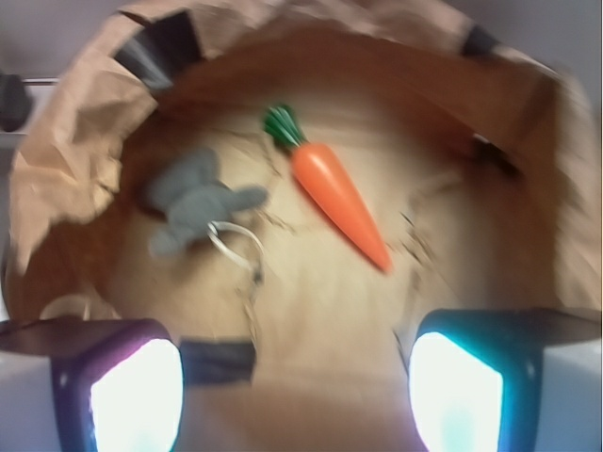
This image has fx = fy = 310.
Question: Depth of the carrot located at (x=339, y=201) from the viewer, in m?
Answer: 0.224 m

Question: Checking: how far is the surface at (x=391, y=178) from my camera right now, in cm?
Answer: 24.4 cm

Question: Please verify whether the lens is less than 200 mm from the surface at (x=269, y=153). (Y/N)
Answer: N

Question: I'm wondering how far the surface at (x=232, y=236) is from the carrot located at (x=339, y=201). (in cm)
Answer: 8.4 cm

